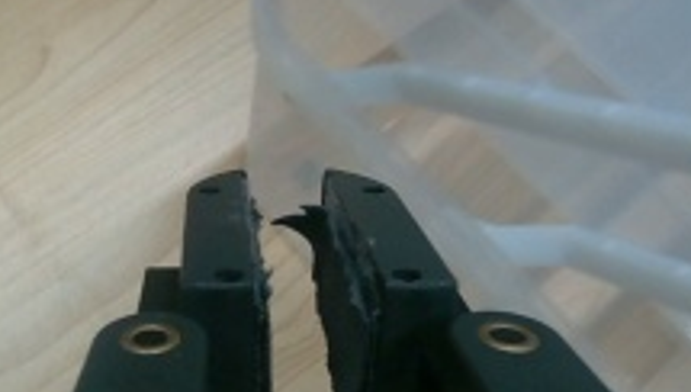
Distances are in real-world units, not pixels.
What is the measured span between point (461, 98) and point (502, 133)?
0.95 inches

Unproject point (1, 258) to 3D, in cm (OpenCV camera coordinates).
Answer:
(-13.3, 2.4, 25.2)

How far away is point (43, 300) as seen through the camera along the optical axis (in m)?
0.248

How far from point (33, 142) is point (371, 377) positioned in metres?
0.238

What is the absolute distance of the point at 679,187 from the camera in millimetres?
326

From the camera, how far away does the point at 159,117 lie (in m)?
0.293

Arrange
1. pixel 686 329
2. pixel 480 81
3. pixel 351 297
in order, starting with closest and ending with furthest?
pixel 351 297 → pixel 686 329 → pixel 480 81

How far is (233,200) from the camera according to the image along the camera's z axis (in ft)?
0.352

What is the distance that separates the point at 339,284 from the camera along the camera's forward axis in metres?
0.097

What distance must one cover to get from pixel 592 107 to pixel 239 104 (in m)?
0.158

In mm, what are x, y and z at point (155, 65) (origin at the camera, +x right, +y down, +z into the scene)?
(-84, -58, 304)

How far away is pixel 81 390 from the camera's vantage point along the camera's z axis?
0.063 meters

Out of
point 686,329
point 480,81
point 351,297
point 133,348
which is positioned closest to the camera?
point 133,348

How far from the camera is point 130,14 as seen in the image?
1.030 feet

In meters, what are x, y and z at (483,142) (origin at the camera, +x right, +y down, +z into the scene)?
(0.058, -0.023, 0.320)

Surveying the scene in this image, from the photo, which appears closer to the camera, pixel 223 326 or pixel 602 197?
pixel 223 326

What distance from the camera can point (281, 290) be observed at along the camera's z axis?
27.0 cm

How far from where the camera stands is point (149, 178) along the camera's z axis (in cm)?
28.0

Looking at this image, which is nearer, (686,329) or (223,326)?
(223,326)

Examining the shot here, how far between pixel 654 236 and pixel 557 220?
4.1cm

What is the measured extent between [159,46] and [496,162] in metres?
0.157

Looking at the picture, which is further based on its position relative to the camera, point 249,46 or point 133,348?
point 249,46
